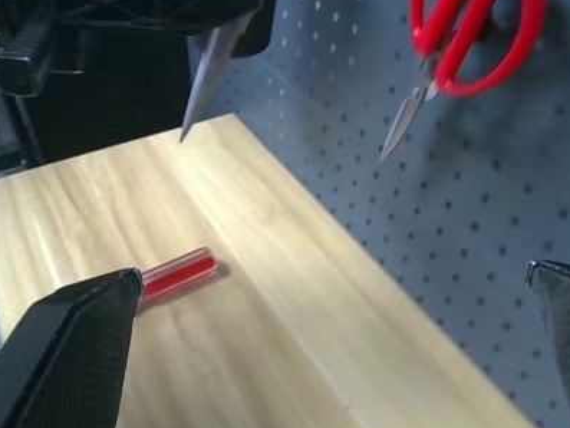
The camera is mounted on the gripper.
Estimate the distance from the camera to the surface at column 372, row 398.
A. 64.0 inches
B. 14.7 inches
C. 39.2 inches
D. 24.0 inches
B. 14.7 inches
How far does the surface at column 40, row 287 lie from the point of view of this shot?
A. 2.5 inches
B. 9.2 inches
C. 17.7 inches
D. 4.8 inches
C. 17.7 inches
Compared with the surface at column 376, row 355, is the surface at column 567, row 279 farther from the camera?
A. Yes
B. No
B. No
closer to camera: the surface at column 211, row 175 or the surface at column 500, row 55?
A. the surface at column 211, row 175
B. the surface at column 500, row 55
B. the surface at column 500, row 55
